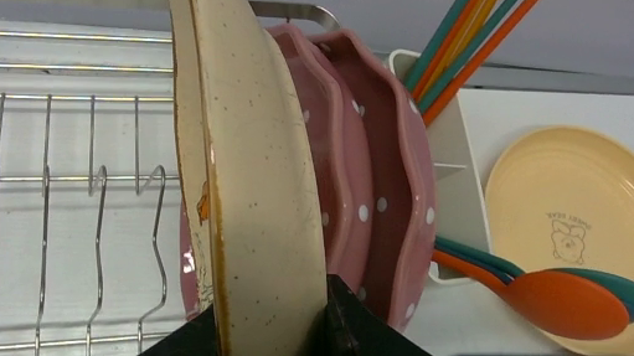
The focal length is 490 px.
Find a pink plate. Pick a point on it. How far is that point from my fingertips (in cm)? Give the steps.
Where the fingertips would meet: at (287, 283), depth ≈ 14.9 cm
Pink plate: at (403, 174), depth ≈ 18.9 cm
Forward = object depth - fingertip depth = 18.9 - 14.9 = 4.0 cm
Right of the fingertips ≈ 4.5 cm
Down from the fingertips ≈ -3.7 cm
Distance = √(forward² + right² + down²) = √(4.0² + 4.5² + (-3.7)²) = 7.1 cm
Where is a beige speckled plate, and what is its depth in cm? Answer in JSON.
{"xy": [248, 182], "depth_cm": 9.6}
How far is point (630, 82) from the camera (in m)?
0.511
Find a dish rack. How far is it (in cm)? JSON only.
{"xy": [39, 195], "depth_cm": 33.9}
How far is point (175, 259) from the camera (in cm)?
34.7
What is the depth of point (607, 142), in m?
0.438
